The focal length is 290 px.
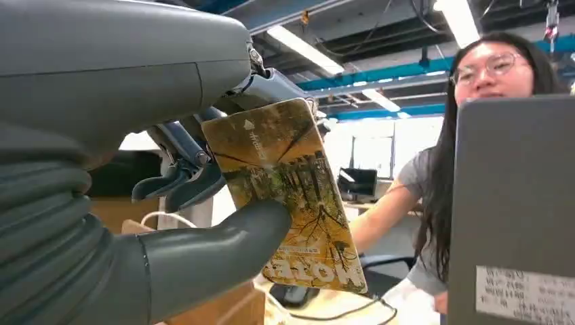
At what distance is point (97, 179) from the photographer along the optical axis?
634 millimetres

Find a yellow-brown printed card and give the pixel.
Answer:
[292, 196]

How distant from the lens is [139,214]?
721 mm

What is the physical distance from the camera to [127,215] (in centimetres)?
69.7
